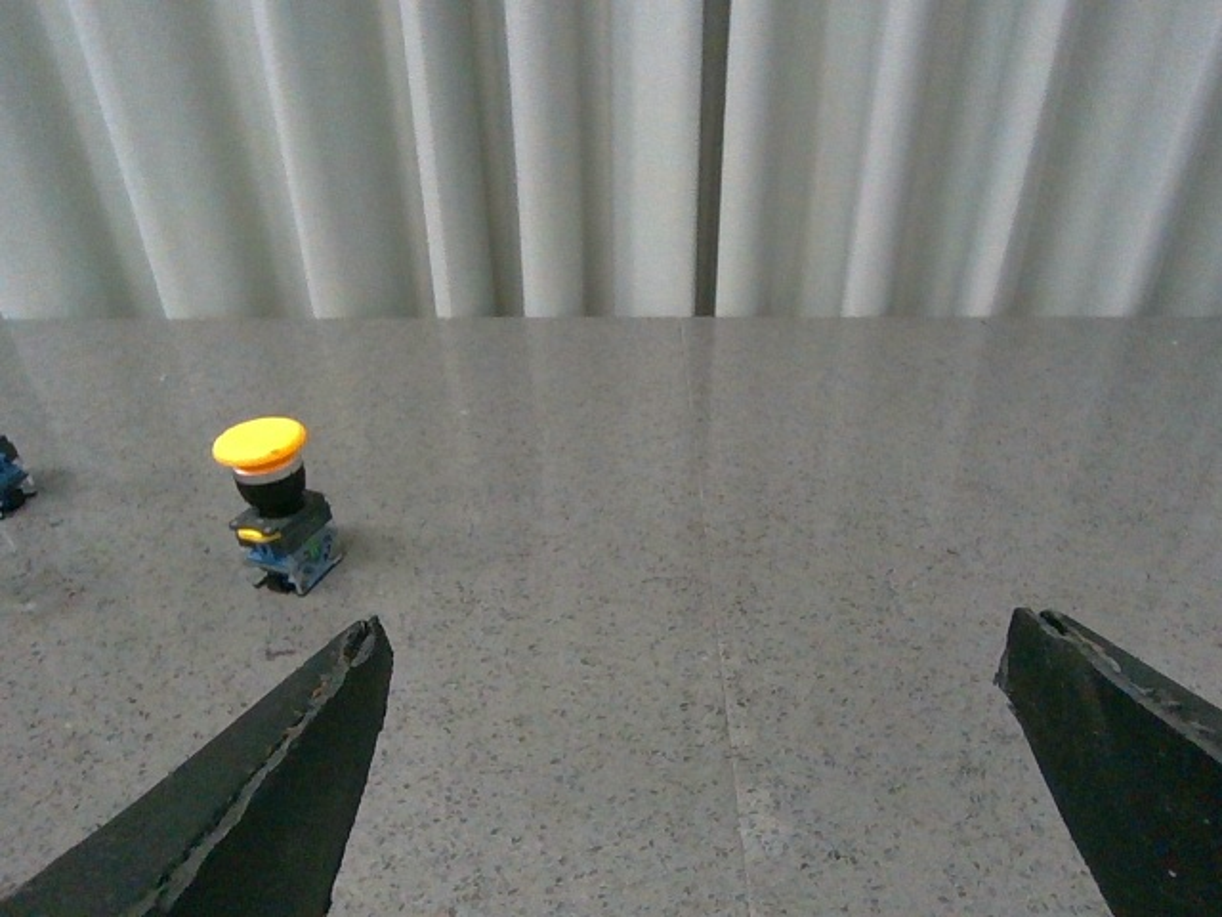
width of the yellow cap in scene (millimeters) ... 38
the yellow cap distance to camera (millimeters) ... 323
